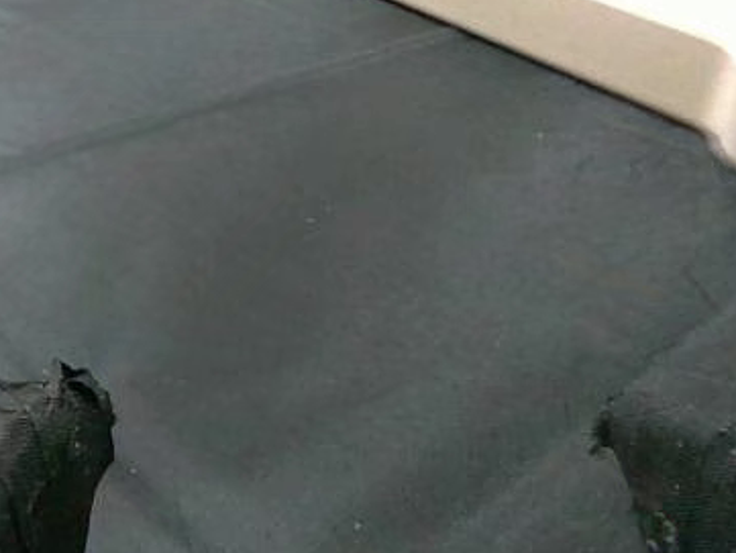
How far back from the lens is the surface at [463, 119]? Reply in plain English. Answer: The surface at [463, 119] lies at roughly 326 millimetres from the camera.
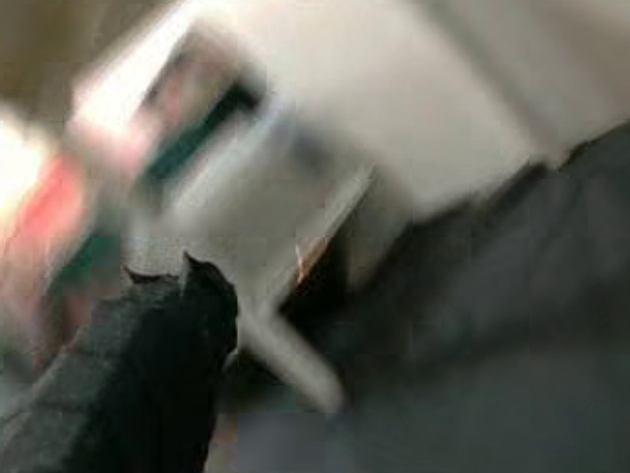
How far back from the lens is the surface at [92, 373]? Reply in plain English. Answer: The surface at [92, 373] lies at roughly 76 millimetres from the camera.
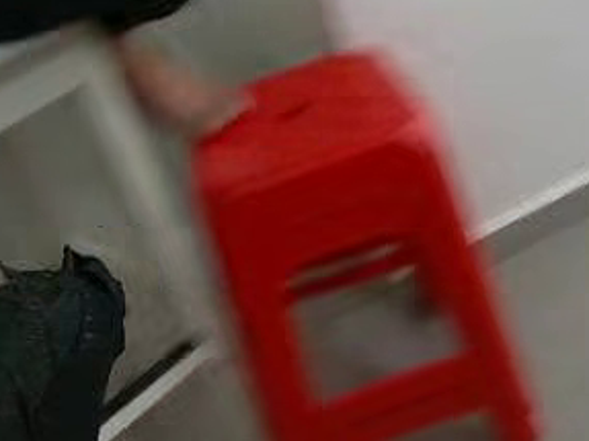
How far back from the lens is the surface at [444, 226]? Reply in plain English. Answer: The surface at [444, 226] lies at roughly 851 millimetres from the camera.
